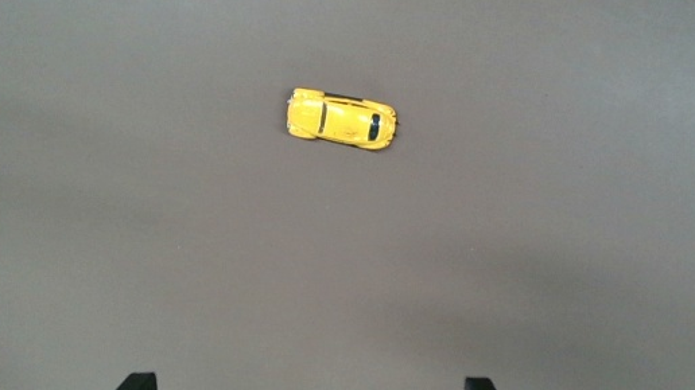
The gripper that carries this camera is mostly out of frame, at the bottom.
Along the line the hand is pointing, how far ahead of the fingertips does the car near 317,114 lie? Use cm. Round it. I'd say 35 cm.
